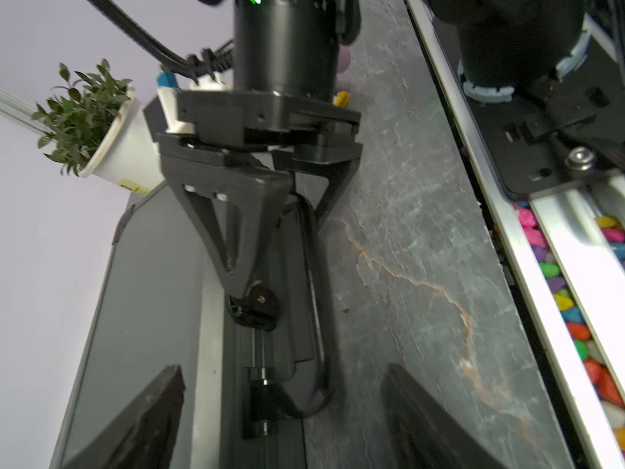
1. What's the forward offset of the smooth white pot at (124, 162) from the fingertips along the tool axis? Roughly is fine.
The smooth white pot at (124, 162) is 36 centimeters ahead.
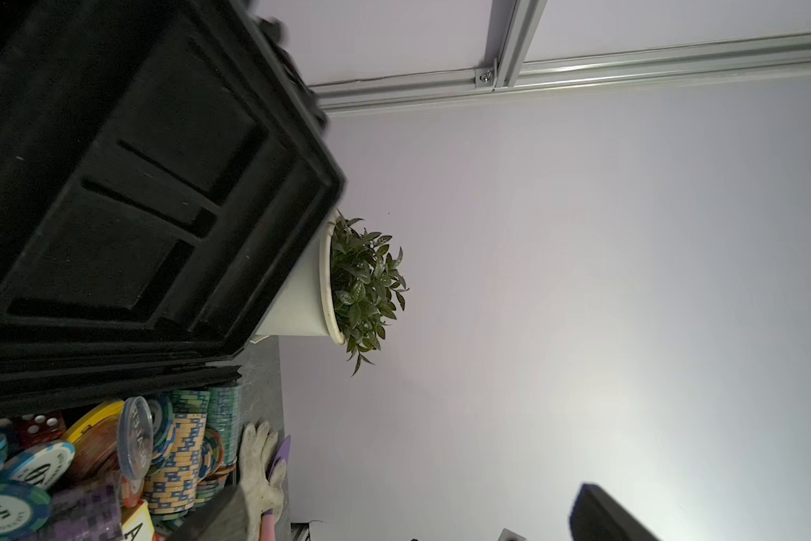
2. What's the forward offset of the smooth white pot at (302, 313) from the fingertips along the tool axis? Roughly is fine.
The smooth white pot at (302, 313) is 31 centimeters ahead.
